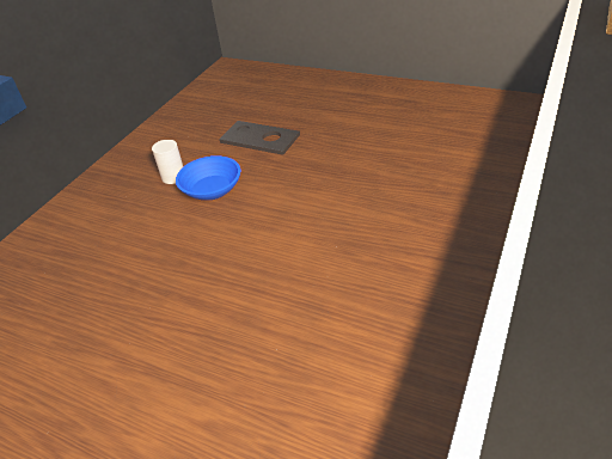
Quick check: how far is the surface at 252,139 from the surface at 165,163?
18.8 centimeters
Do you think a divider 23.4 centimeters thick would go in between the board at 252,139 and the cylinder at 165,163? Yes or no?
no
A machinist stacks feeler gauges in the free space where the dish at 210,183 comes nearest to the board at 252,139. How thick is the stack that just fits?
7.8 centimeters
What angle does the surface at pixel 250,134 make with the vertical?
86 deg
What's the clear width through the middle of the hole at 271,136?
3.7 centimeters
